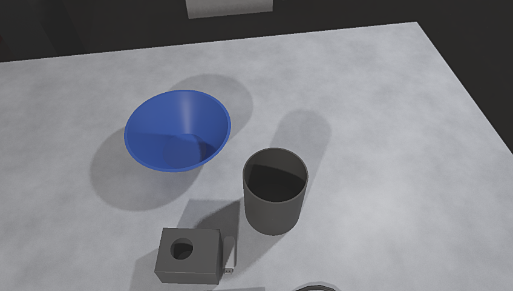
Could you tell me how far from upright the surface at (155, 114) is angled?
33°.

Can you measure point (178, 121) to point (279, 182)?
177 mm.

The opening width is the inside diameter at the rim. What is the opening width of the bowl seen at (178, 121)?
132 mm.

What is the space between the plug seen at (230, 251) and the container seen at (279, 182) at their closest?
27 mm.

